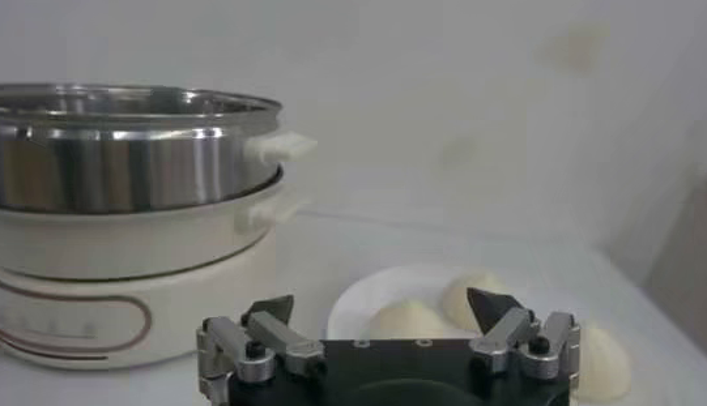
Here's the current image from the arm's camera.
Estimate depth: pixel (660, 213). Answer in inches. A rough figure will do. Approximately 28 inches
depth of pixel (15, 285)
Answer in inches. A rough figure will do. Approximately 13 inches
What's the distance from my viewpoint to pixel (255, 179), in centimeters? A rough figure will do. Approximately 38 centimeters
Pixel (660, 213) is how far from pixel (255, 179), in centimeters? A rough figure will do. Approximately 68 centimeters
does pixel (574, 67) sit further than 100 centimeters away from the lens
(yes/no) No
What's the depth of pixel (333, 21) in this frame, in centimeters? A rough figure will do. Approximately 70 centimeters
